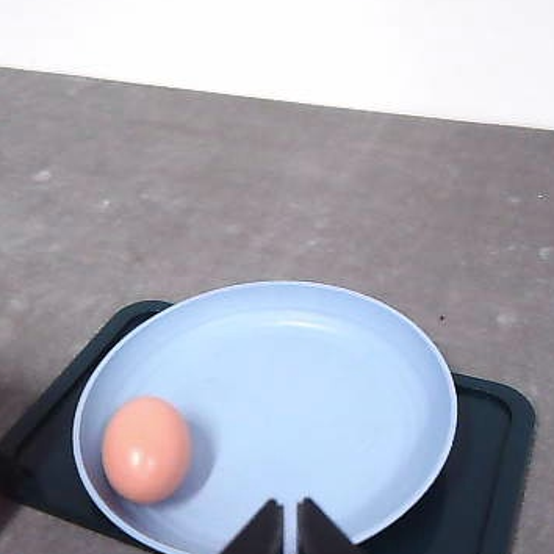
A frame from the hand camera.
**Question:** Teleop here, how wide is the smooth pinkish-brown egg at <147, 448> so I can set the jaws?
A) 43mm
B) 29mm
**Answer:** A

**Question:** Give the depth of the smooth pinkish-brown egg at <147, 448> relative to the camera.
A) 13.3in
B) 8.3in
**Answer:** A

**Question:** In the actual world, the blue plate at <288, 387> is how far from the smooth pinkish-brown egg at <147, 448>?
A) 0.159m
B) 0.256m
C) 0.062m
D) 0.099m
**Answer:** D

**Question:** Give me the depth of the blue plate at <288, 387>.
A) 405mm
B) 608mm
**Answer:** A

